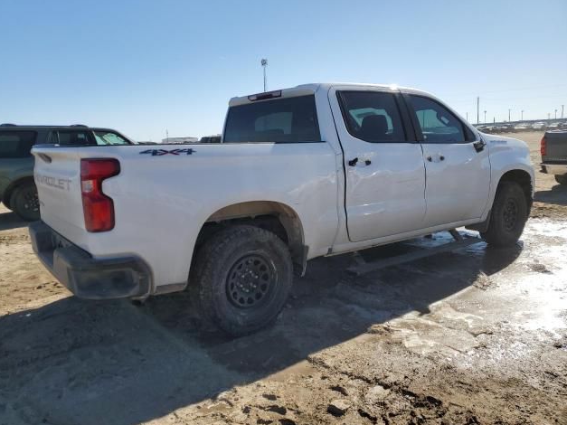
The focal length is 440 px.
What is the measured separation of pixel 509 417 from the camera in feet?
8.09

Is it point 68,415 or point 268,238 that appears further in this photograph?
point 268,238

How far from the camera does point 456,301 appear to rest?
13.9 ft

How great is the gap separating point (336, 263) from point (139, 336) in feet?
8.65

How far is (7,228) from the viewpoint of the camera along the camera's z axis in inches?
333

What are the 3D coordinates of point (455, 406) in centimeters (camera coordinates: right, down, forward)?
(100, 113, 258)

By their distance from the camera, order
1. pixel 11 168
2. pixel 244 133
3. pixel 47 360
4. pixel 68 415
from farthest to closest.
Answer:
pixel 11 168 → pixel 244 133 → pixel 47 360 → pixel 68 415

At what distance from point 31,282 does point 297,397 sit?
3672mm

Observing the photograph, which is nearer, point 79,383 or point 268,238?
point 79,383

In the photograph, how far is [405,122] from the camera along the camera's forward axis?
461 centimetres

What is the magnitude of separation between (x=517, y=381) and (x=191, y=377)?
6.91 feet

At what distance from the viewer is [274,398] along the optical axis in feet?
8.83

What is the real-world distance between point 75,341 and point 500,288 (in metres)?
4.01

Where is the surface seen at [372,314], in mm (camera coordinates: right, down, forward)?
(786, 902, 3939)

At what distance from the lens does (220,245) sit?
10.8ft

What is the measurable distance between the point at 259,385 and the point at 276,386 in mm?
110

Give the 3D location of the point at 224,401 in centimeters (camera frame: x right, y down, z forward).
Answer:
(-35, 113, 267)

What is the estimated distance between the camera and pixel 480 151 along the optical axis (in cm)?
521

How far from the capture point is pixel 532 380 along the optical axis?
284 cm

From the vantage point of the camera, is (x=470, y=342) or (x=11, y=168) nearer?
(x=470, y=342)

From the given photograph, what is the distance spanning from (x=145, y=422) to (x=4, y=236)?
6.49 meters

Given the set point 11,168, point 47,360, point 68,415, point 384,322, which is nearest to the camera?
point 68,415

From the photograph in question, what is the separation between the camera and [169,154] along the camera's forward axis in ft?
9.67
